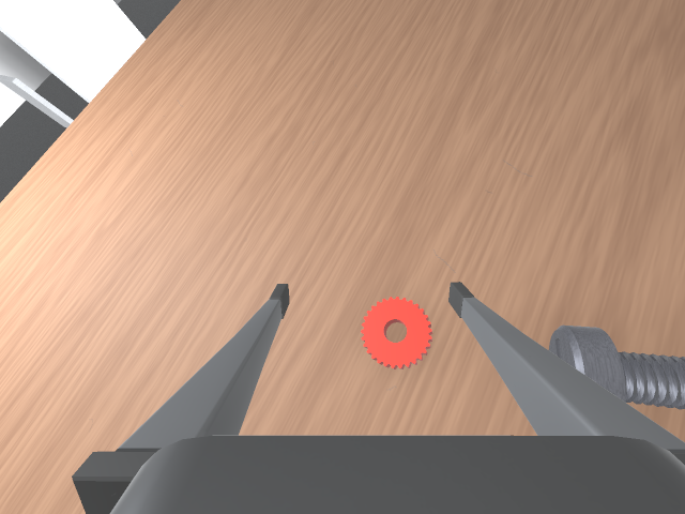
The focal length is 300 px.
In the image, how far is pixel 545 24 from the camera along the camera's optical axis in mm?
236

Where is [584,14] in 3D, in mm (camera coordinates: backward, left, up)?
(-228, -182, 182)

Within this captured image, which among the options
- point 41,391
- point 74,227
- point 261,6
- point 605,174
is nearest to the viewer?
point 605,174

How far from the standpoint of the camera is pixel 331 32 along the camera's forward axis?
12.49 inches

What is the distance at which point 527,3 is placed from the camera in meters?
0.250

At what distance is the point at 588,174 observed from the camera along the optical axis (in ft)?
0.591

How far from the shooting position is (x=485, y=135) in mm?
212

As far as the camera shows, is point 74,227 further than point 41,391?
Yes

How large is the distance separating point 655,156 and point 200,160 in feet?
1.121

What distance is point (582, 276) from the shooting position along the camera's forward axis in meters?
0.160

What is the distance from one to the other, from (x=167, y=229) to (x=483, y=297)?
25.9 cm

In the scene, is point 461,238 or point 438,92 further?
point 438,92

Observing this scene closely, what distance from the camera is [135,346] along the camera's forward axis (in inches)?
9.03

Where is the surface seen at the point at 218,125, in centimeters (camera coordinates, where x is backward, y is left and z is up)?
(-31.1, 12.6, 13.4)

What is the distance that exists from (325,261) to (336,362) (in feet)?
0.218

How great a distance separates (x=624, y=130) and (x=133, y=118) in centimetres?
47.3

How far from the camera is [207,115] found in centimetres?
32.5

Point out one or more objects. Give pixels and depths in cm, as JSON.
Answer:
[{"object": "gear", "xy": [405, 348], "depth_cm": 16.3}, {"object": "bolt", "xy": [607, 368], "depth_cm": 11.2}]
